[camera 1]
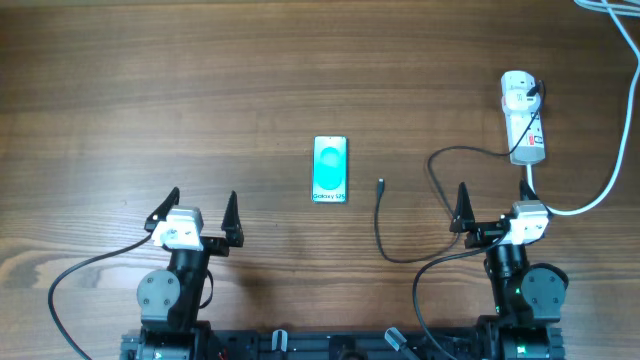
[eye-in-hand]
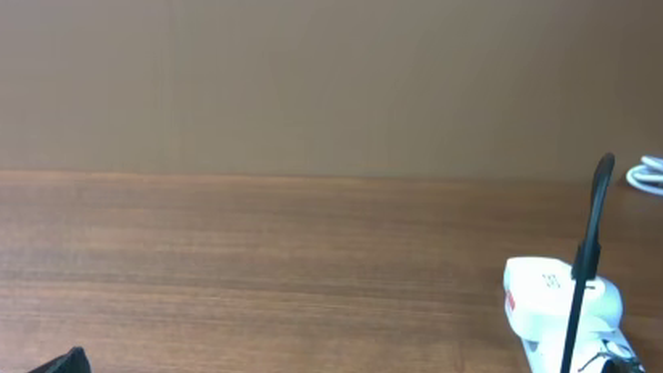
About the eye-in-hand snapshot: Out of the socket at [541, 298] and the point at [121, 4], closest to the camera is the socket at [541, 298].
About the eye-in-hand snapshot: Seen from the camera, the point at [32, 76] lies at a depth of 61.9 centimeters.
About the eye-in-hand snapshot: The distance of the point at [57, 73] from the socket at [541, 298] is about 57.5 centimeters.
